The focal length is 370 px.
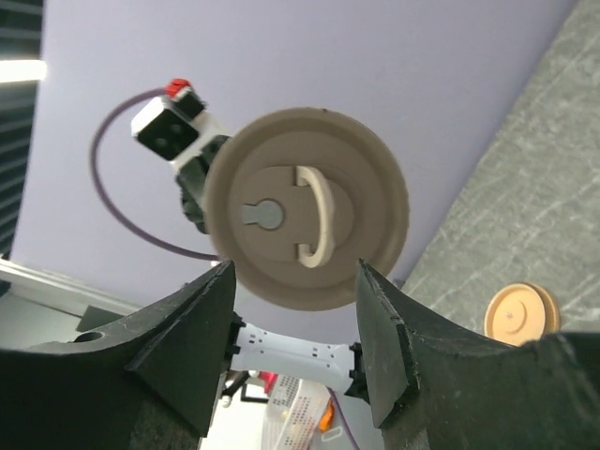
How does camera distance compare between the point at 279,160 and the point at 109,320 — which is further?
the point at 109,320

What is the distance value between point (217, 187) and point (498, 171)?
61.8 centimetres

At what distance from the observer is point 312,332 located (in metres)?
0.964

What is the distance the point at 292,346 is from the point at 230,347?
101 mm

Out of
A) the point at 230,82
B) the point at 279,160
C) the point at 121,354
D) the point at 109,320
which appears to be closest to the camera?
the point at 121,354

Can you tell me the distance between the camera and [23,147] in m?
2.884

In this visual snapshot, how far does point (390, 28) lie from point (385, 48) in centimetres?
3.4

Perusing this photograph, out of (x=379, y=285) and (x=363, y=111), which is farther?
(x=363, y=111)

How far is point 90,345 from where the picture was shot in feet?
0.216

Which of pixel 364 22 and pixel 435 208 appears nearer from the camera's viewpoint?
pixel 364 22

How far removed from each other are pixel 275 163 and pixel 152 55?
0.628 metres

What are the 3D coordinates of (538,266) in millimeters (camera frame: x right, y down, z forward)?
(322, 61, 508)

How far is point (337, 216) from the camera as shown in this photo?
0.206 m

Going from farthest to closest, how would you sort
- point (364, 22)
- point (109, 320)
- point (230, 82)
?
point (109, 320), point (230, 82), point (364, 22)

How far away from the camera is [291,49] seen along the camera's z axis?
0.685 meters

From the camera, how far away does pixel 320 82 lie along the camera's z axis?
709 millimetres

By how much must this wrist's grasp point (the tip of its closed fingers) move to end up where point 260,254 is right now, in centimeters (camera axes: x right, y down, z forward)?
(-2.3, 0.0, 7.1)

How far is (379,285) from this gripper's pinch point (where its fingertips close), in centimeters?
4.6

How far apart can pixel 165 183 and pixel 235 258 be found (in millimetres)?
620

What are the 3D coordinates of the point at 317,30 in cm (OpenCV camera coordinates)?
(1.9, -35.3, 67.2)

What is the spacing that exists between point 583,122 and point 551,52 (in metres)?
0.205

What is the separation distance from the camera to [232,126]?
74.4 centimetres

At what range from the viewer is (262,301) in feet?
2.970

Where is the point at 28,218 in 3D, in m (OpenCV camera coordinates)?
(-0.634, -0.009, 0.830)

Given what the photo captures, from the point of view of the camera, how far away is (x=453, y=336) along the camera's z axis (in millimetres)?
75

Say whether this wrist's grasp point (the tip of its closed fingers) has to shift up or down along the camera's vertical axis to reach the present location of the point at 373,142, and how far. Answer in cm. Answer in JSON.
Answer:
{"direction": "up", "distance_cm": 6.0}

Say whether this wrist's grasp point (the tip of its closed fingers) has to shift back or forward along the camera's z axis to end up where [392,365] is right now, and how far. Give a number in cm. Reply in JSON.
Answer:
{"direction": "back", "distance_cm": 6.8}
